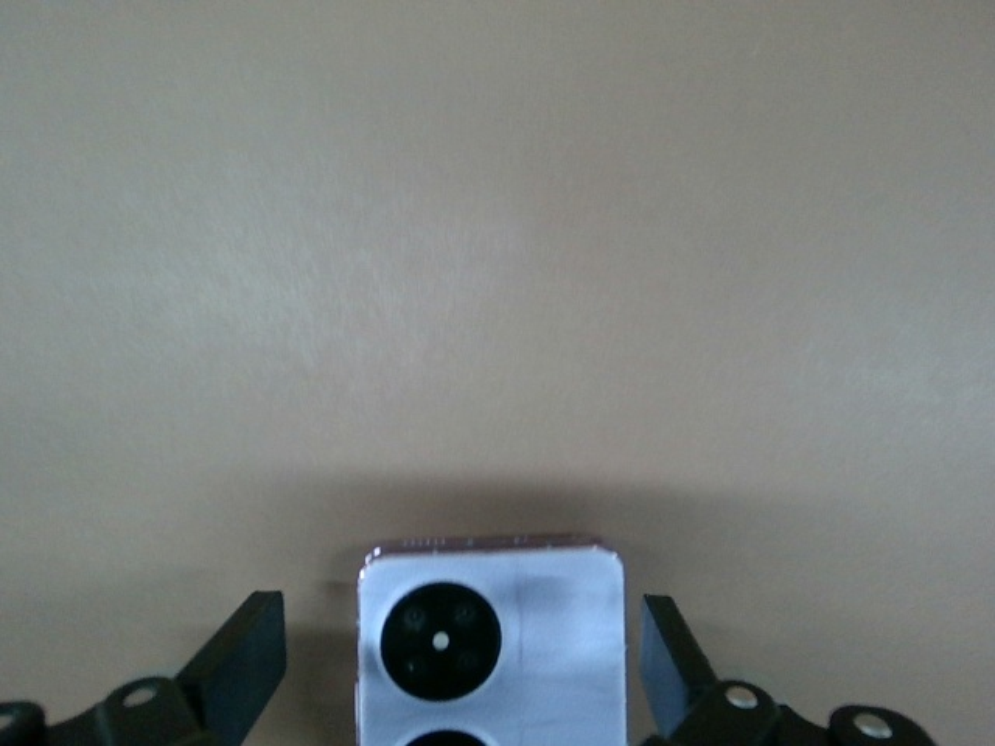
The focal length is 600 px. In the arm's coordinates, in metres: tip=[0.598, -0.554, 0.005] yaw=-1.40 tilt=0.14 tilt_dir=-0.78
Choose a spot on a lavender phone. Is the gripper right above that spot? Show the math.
Lavender phone: at (495, 644)
Going straight down, the gripper lands at: (464, 607)
Gap right in the picture ≈ 0.006 m
Gap up in the picture ≈ 0.000 m
Picture right, in the arm's axes = (cos(yaw), sin(yaw)) = (cos(-1.40), sin(-1.40)) = (0.170, -0.985)
Picture up, in the arm's axes = (-sin(yaw), cos(yaw)) = (0.985, 0.170)
Move = gap right × picture right + gap up × picture up = 0.006 × (0.170, -0.985) + 0.000 × (0.985, 0.170) = (0.001, -0.006) m
New position = tip + move = (0.598, -0.554) + (0.001, -0.006) = (0.599, -0.560) m
Distance to move = √(0.001² + (-0.006)²) = 0.006 m
Lined up (within 0.02 m)? 0.006 < 0.02, so yes
